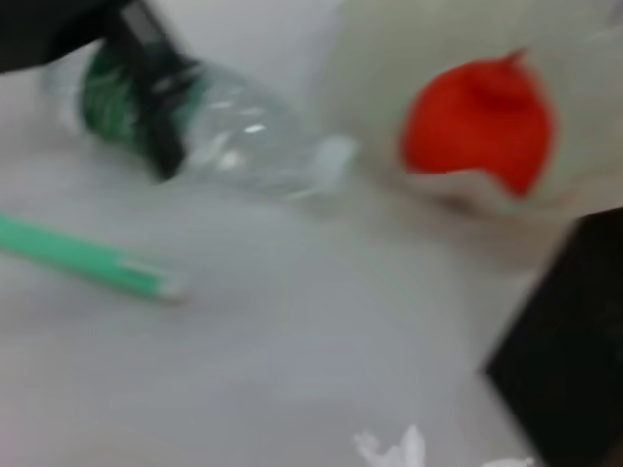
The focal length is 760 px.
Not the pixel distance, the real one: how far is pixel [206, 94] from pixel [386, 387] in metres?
0.179 m

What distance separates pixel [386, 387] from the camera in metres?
0.366 m

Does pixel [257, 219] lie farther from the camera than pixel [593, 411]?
yes

